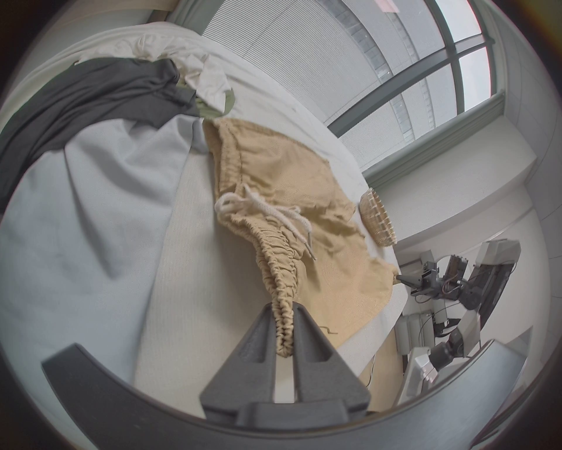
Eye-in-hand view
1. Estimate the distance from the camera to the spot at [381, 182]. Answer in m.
Its depth is about 1.695 metres.
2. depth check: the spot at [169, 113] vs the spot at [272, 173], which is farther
That would be the spot at [272, 173].
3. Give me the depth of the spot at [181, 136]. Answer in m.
I'd say 0.147 metres.
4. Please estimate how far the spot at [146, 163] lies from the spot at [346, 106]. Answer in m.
Somewhere around 1.630 metres.
